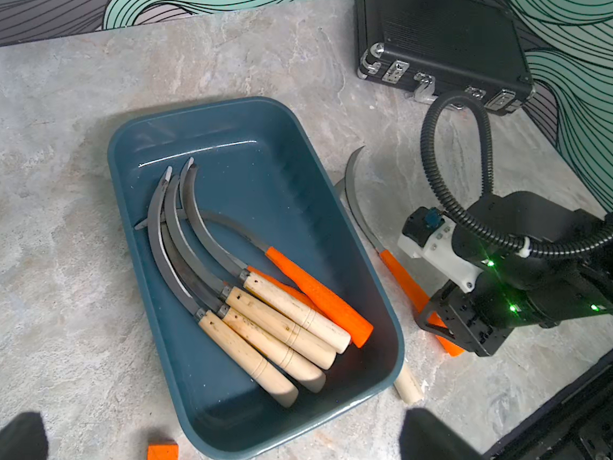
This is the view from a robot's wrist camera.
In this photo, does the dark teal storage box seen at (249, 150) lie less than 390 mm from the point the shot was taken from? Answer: no
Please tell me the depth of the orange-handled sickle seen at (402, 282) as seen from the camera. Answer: 518 mm
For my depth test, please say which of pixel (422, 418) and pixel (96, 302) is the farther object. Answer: pixel (96, 302)
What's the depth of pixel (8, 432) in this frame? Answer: 69 mm
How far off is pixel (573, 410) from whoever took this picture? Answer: 546 mm
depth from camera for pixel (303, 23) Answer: 651 mm
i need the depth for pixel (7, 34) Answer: 424 mm
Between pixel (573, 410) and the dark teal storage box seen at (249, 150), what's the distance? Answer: 512 mm
